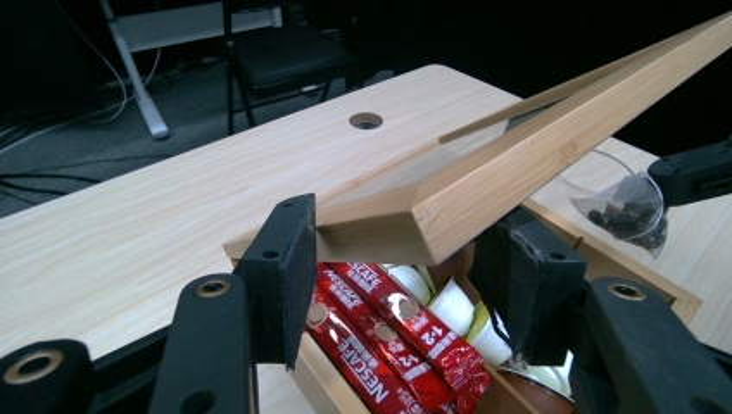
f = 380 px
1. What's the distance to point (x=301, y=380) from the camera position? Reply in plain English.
Measured from the camera, point (x=301, y=380) is 25.0 cm away.
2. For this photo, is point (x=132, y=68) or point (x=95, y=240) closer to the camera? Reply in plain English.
Between point (x=132, y=68) and point (x=95, y=240), the one that comes first in depth is point (x=95, y=240).
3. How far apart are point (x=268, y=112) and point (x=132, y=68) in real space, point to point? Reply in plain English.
Taking depth into account, point (x=268, y=112) and point (x=132, y=68) are 65.3 cm apart.
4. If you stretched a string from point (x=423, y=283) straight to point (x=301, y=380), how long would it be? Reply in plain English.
The direct distance between point (x=423, y=283) and point (x=301, y=380) works out to 10.6 cm.
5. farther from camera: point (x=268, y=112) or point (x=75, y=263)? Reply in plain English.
As for point (x=268, y=112) and point (x=75, y=263), the farther away is point (x=268, y=112).
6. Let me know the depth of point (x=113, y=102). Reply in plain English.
In this image, the depth of point (x=113, y=102) is roughly 185.8 cm.
